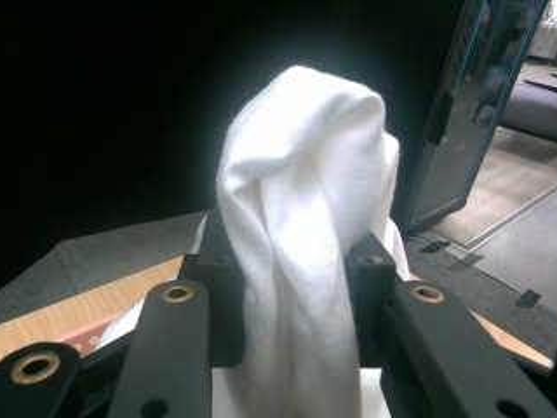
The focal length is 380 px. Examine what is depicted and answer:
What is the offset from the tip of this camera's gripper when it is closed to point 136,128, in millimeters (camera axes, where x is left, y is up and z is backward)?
(448, 262, -1049)

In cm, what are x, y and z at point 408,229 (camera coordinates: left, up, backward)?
(-56.7, -8.8, -171.6)

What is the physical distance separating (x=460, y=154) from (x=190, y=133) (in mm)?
1144

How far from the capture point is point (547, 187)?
245.0 cm

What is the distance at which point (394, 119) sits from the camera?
1.353 metres

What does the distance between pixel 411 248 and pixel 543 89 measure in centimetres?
180.3

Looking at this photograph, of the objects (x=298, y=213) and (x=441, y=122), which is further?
(x=441, y=122)

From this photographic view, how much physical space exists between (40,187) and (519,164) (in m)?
2.907

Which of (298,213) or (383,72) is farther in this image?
(383,72)

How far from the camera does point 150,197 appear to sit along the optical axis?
1338mm

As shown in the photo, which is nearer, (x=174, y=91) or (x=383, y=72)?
(x=174, y=91)

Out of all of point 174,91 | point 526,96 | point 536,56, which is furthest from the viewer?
point 536,56

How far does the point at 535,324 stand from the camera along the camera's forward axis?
1.417 m

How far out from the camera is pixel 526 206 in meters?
2.201

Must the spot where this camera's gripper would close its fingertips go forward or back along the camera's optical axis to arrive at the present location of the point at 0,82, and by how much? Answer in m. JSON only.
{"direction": "forward", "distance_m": 0.743}

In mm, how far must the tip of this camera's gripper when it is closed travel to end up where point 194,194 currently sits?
1380

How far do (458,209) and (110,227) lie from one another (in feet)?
5.348

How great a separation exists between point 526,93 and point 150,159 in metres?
2.669

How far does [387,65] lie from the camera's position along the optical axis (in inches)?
50.75

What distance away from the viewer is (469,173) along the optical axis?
1.851 metres

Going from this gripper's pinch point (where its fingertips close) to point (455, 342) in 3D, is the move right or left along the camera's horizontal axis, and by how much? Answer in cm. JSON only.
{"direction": "right", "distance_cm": 2.7}

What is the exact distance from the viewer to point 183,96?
120.9 centimetres

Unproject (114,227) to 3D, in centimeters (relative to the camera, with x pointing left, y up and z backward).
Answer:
(58.9, -6.6, -131.0)

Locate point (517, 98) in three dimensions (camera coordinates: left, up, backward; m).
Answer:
(-1.655, 0.768, -2.750)

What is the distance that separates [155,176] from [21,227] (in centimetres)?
44.2

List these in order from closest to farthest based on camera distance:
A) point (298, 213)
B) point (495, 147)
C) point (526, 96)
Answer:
point (298, 213)
point (526, 96)
point (495, 147)

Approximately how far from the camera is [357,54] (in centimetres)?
133.1
